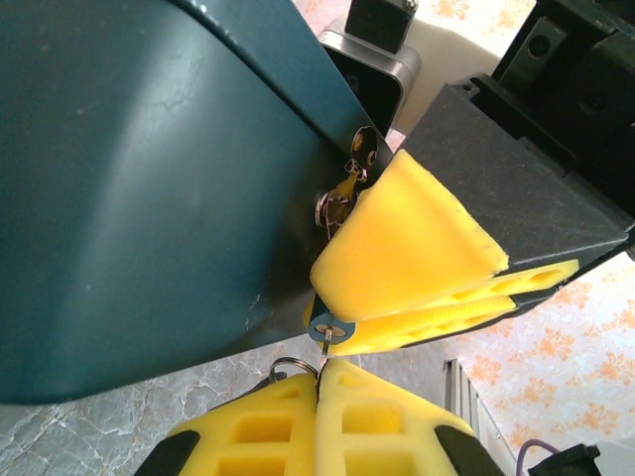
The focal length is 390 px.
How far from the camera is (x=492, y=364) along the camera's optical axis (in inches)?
27.03

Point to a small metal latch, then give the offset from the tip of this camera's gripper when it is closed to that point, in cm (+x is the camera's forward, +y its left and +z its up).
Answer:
[342,198], offset (0.7, -0.7, 4.5)

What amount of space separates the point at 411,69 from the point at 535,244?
0.09 metres

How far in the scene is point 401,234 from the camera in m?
0.08

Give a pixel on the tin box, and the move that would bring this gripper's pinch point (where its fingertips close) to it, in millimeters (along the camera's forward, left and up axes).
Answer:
(149,198), offset (-42, 23, 40)

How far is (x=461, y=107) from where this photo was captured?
4.03 inches

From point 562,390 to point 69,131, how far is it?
31.68 inches

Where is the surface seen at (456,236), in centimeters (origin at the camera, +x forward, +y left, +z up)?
(8.2, -3.0, 0.1)

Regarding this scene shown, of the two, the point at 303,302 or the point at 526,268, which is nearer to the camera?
the point at 526,268

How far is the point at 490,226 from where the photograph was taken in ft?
0.28

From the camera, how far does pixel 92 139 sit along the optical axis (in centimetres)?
4.4

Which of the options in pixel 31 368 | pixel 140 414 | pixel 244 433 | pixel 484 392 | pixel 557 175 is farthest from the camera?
pixel 484 392

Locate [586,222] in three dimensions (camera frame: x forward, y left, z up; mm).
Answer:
(90, -64, 4)

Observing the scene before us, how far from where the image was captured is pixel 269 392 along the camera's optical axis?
7.8 centimetres

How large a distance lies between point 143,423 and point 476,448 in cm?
15.7

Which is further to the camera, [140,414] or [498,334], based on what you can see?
[498,334]

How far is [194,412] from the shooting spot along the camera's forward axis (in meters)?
0.19

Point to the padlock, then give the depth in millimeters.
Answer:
(331, 329), 96 millimeters

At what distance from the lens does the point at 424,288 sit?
82 millimetres

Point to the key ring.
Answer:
[289, 368]
